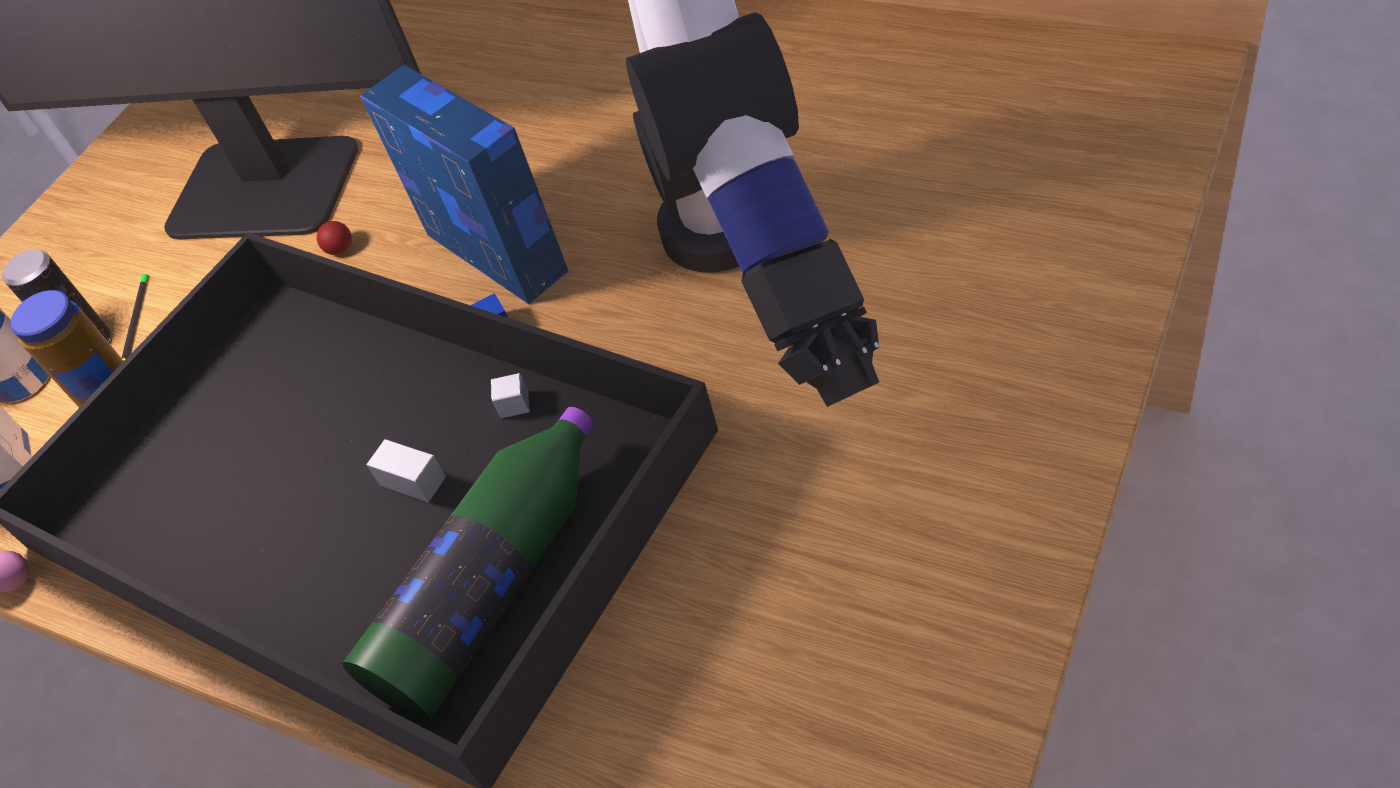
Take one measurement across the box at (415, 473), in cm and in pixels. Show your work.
Actual size ~ 7.1 cm
Edges: (371, 458), (441, 482)
Size in the image = sqrt((441 - 371)**2 + (482 - 458)**2) = 74 px
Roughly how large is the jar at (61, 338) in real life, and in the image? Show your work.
Actual size ~ 11.0 cm
Edges: (26, 300), (102, 382)
Size in the image = sqrt((102 - 26)**2 + (382 - 300)**2) = 112 px
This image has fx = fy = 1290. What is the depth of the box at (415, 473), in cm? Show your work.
Distance from the camera = focal length * actual size / size in the image = 1290 * 7.1 / 74 = 123.8 cm
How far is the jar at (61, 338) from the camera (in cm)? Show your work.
Distance from the camera = focal length * actual size / size in the image = 1290 * 11.0 / 112 = 126.7 cm
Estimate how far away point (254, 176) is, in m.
1.607
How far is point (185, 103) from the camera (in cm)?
176.5
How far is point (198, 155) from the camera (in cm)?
168.6
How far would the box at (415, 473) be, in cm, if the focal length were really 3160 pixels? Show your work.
Distance from the camera = focal length * actual size / size in the image = 3160 * 7.1 / 74 = 303.2 cm
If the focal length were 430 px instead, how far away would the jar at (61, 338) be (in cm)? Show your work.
Distance from the camera = focal length * actual size / size in the image = 430 * 11.0 / 112 = 42.2 cm
